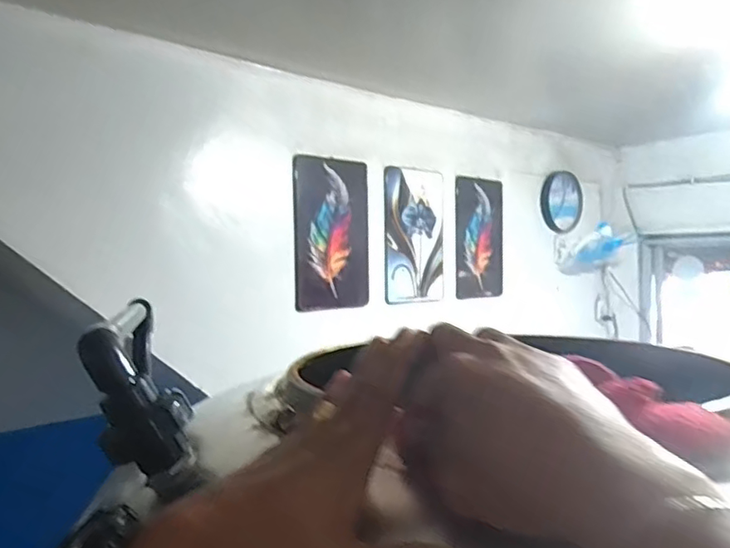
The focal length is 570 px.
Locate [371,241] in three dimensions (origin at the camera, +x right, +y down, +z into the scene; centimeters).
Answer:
(2.4, -11.6, 205.8)

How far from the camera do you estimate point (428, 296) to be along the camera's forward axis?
2.21 m

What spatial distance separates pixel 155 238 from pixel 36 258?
334mm

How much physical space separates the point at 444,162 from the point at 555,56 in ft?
2.73

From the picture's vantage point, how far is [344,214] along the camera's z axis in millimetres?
1958

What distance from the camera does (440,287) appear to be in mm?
2265

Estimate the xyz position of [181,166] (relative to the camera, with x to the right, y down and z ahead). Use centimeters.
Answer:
(-54.3, -31.7, 170.2)

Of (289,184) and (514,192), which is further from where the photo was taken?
(514,192)

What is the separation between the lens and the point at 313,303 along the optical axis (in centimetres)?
192.5

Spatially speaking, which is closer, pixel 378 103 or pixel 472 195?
pixel 378 103

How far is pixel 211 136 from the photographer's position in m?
1.71

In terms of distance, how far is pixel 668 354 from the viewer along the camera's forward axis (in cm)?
65.3

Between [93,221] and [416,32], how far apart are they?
57.08 inches

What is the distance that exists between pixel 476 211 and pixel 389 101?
61.8 centimetres

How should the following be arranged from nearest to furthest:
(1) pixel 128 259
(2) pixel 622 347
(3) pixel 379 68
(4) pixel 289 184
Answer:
(2) pixel 622 347 < (1) pixel 128 259 < (4) pixel 289 184 < (3) pixel 379 68

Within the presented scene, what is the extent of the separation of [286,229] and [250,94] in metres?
0.44

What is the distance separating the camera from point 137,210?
168.7cm

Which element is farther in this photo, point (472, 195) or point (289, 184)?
point (472, 195)

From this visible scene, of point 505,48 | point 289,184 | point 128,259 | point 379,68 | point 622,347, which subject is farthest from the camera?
point 505,48

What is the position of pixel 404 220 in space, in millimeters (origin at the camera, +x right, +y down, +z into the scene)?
(147, -200, 2162)

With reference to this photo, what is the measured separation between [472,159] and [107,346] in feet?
7.12

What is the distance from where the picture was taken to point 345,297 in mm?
2009

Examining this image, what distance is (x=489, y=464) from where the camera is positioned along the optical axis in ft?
0.88
